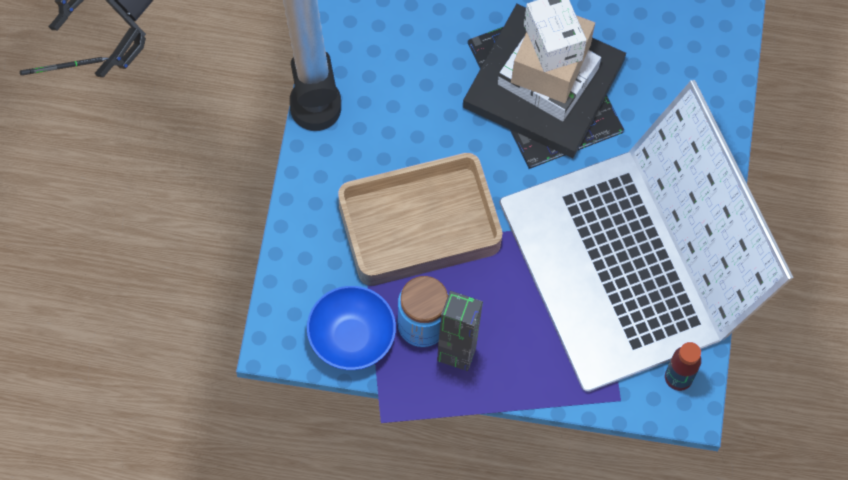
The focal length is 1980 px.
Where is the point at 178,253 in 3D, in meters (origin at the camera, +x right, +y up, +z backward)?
(-0.487, -0.027, -3.935)

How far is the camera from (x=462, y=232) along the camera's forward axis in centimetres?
298.5

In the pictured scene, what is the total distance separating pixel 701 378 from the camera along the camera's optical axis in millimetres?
2912

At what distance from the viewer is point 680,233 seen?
9.699ft

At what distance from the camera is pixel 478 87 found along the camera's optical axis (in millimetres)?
3037

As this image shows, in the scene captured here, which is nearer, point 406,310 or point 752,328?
point 406,310

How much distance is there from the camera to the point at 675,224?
2.963 m

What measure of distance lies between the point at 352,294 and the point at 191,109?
124.2 cm

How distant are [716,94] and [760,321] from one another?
3.060 ft

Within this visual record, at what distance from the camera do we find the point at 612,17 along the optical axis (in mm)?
3133

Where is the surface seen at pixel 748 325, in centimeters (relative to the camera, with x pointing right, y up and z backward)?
(63.9, -16.8, -390.5)

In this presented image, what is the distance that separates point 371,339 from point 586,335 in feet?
1.038

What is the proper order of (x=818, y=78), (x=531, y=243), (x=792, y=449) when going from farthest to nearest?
(x=818, y=78)
(x=792, y=449)
(x=531, y=243)

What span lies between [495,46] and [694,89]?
35.3 centimetres

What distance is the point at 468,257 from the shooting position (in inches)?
116.24

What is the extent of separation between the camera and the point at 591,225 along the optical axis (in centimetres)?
298.3
